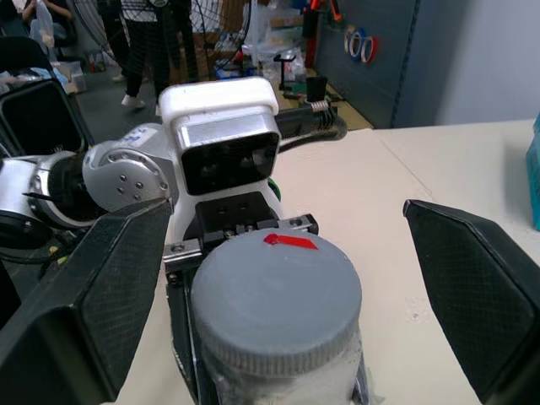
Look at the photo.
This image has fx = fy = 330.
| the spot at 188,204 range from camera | 15.4 cm |
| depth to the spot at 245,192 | 16.1 cm |
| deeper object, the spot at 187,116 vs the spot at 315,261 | the spot at 187,116 |
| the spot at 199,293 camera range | 8.4 cm |
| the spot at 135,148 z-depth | 21.6 cm |
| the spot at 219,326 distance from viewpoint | 7.4 cm |
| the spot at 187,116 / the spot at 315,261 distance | 6.9 cm |
